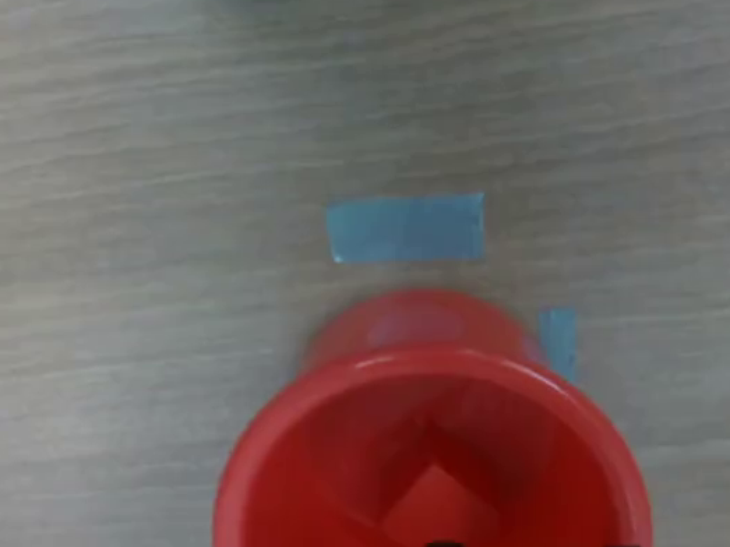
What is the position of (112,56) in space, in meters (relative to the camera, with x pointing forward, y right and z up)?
(0.232, -0.068, 0.058)

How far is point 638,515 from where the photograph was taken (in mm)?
180

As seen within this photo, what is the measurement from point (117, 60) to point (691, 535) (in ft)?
0.719

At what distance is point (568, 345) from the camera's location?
0.249m

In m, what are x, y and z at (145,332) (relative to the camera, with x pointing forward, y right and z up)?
(0.253, -0.065, -0.018)

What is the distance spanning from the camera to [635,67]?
0.745ft

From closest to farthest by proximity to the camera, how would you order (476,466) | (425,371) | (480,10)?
(425,371) → (480,10) → (476,466)

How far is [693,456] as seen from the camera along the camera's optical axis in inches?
10.12

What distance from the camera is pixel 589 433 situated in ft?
0.578

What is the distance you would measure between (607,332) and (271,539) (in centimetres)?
11.2

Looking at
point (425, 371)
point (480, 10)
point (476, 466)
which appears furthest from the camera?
point (476, 466)

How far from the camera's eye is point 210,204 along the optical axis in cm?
24.2

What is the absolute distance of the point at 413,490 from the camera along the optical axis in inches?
9.11

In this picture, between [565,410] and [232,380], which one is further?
[232,380]

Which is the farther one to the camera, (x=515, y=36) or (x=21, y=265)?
(x=21, y=265)

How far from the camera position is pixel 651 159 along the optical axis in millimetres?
233

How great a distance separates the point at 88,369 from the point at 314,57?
11.4cm

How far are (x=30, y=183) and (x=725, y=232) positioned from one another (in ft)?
0.636

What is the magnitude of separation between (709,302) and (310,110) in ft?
0.408

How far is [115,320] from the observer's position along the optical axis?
0.252 metres

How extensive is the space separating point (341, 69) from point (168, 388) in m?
0.108

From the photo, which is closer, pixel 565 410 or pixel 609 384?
pixel 565 410

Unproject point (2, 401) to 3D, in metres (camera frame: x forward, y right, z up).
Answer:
(0.261, -0.111, -0.039)
